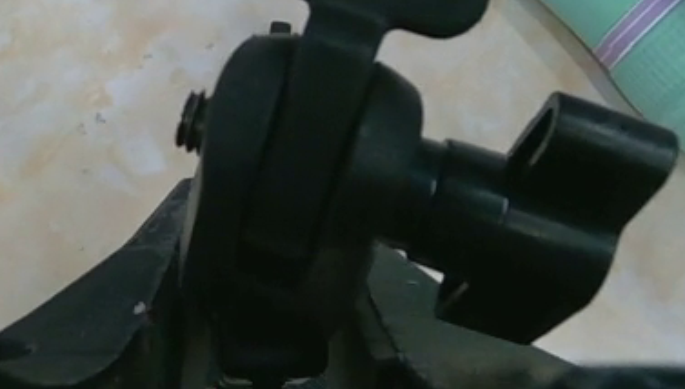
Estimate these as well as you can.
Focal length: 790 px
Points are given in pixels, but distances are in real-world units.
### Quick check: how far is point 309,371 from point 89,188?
approx. 17.4 centimetres

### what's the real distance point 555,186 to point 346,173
approx. 2.2 centimetres

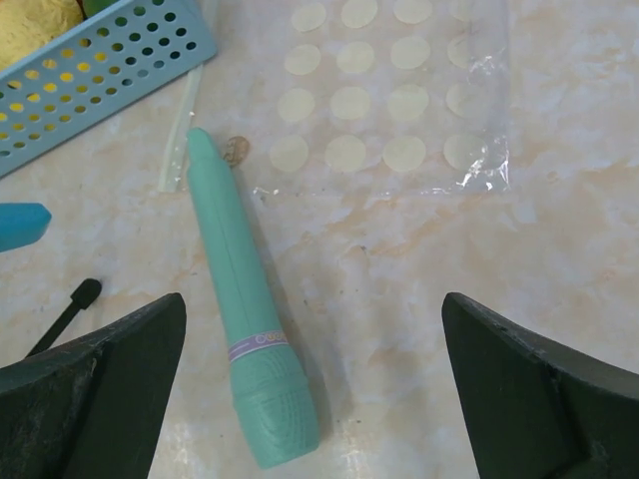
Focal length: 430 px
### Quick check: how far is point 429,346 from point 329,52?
approx. 23.6 centimetres

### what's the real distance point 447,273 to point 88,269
approx. 26.7 centimetres

